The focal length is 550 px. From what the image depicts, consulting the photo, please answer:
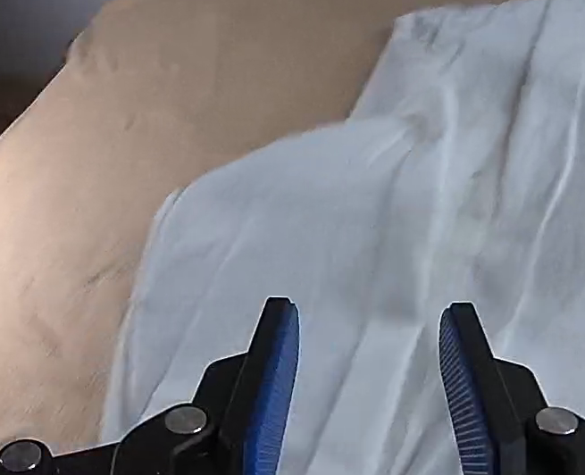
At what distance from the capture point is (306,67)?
0.296m

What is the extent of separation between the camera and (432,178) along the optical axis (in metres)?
0.218

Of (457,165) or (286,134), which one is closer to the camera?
(457,165)

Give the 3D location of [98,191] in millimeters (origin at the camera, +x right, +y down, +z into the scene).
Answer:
(-115, -25, 315)

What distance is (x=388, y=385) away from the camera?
0.184 meters

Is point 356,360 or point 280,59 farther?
point 280,59

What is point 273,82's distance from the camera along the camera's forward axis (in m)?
0.299

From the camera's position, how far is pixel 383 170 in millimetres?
229

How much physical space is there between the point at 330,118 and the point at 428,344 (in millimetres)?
130

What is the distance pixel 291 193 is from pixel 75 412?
0.147 m

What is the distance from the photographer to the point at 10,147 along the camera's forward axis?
0.389 m

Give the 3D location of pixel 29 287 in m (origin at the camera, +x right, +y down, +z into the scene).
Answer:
(-0.155, 0.032, 0.300)

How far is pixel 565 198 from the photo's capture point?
18.8 cm

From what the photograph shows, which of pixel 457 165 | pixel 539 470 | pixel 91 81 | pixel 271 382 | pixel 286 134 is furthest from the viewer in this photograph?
pixel 91 81

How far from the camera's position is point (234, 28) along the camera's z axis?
34.1 cm

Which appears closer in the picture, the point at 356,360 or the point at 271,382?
the point at 271,382

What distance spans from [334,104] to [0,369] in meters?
0.236

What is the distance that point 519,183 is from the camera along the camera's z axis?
200 millimetres

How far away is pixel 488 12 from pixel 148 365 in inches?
9.22

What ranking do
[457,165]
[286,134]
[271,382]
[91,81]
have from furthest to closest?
[91,81] → [286,134] → [457,165] → [271,382]

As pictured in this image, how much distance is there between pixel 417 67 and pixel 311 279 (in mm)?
117

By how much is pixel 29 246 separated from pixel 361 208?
8.48 inches

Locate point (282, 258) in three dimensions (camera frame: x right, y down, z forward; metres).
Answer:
(-0.004, 0.008, 0.224)
